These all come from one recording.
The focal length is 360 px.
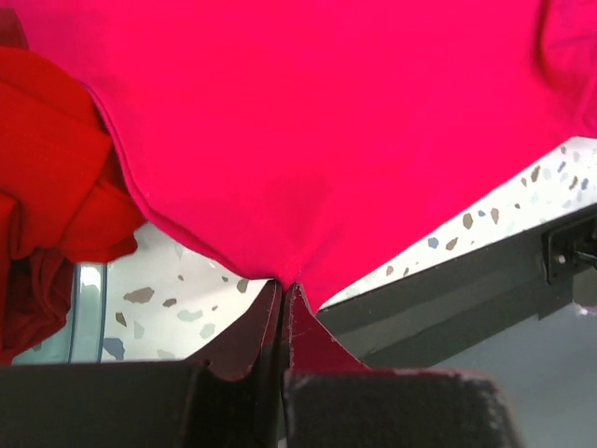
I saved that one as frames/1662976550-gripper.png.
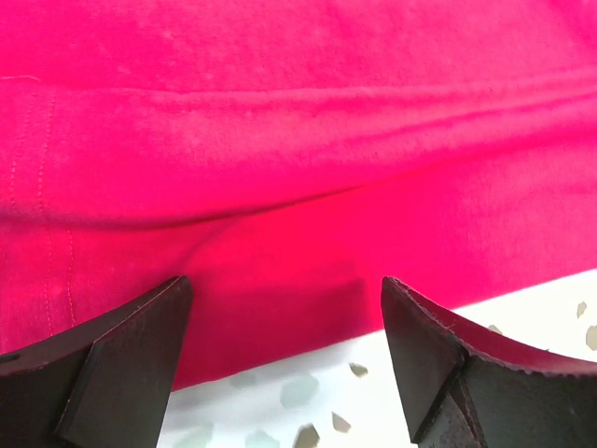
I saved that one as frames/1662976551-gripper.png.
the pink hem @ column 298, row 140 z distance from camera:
14.6 cm.
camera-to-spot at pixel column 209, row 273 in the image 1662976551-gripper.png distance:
14.9 cm.
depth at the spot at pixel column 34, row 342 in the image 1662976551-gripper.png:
13.5 cm.
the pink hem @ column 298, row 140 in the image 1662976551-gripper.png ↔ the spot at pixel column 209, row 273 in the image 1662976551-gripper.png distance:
6.5 cm.
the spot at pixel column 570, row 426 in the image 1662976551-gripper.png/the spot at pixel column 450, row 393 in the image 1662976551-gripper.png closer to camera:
The spot at pixel column 570, row 426 in the image 1662976551-gripper.png.
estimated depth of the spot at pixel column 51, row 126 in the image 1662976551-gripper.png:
13.1 cm.
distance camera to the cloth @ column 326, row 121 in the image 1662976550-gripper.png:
27.2 cm.
